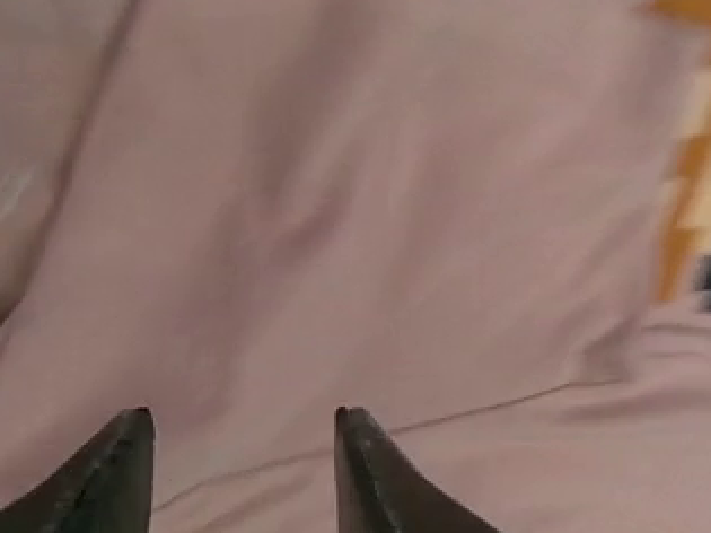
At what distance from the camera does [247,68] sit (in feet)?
0.72

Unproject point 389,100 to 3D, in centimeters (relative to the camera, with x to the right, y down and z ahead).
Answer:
(0.9, -4.4, 23.6)

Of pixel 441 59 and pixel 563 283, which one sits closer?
pixel 441 59

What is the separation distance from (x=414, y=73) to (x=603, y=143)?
6.7 centimetres

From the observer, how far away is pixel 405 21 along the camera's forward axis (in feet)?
0.76

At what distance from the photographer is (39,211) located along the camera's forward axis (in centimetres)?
21.4

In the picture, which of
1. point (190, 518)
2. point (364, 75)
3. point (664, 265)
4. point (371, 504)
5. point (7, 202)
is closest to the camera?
point (371, 504)

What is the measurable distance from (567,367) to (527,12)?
116mm

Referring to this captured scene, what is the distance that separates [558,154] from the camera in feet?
0.85

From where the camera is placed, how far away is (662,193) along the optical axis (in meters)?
0.28

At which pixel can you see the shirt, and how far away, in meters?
(416, 129), 0.242 meters

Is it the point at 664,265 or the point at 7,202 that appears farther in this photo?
the point at 664,265

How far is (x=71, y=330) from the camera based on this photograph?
0.739 ft

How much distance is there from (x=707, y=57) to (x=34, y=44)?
0.19 meters

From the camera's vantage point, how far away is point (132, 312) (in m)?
0.23

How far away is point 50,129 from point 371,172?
0.09 m

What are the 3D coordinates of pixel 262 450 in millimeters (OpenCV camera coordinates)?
(-28, 55, 262)

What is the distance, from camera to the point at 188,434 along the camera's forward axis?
25.0 centimetres
